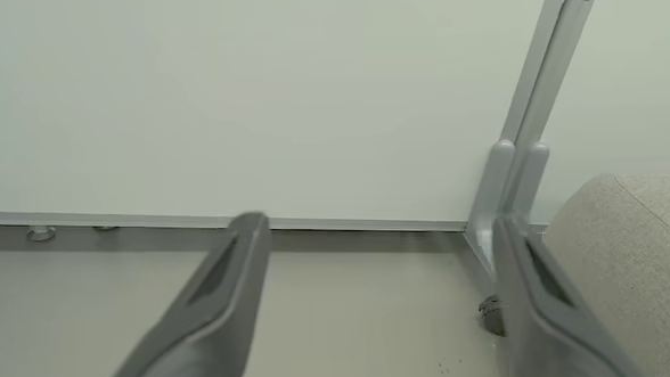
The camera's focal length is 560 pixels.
So how far away from us is point (x=58, y=188) in this picture? approximately 0.77 meters
What's the distance from my viewpoint to point (x=15, y=145)? approximately 0.73 meters
How far does the camera sit from point (x=304, y=300)? approximately 0.84 meters
What depth does the camera see point (x=409, y=49) at? approximately 0.77 meters
How far away from the viewer does point (x=640, y=6) sit? approximately 0.80 meters
Please give distance of point (x=640, y=6) from point (x=304, y=300). approximately 0.66 meters
Which is the far one, point (x=52, y=341) or point (x=411, y=167)? point (x=411, y=167)
How far do you reckon point (x=15, y=145) is from point (x=411, y=167)? approximately 0.55 meters
